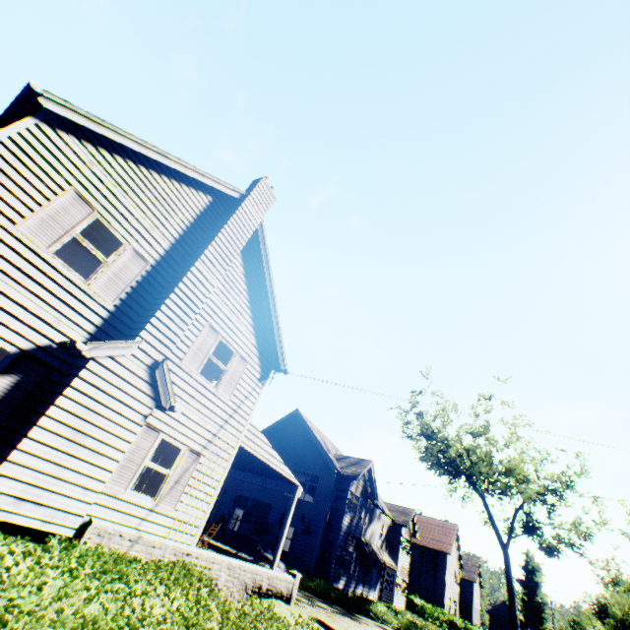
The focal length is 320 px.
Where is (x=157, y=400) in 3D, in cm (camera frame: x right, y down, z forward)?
(-414, 224, 830)

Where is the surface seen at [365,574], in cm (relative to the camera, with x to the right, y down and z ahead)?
(444, 2273, 2761)

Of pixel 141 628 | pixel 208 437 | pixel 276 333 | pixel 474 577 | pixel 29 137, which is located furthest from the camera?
pixel 474 577

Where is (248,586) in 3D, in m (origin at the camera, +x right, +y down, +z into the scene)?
(-2.34, 9.56, 11.10)

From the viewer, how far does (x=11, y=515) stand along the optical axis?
5777 millimetres

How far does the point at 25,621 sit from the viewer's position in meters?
4.54

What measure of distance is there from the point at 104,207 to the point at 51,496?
6.63m

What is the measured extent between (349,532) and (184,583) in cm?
1868

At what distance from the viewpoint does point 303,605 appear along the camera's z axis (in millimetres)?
13578

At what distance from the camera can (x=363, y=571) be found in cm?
2736

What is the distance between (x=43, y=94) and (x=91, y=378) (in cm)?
616

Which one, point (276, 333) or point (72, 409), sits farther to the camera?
point (276, 333)

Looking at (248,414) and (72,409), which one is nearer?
(72,409)

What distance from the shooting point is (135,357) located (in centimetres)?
788

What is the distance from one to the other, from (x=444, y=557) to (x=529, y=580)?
23.9m

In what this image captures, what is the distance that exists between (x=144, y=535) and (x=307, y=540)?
692 inches

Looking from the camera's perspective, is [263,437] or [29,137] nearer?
[29,137]

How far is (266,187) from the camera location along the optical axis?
12812 mm

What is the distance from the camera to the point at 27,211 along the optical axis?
6.73 meters

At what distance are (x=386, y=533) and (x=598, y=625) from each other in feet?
58.0

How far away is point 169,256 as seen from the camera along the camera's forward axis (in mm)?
9555

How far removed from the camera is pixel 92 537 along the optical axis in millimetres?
7184

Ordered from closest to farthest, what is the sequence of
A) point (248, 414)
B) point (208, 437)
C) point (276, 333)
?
1. point (208, 437)
2. point (248, 414)
3. point (276, 333)
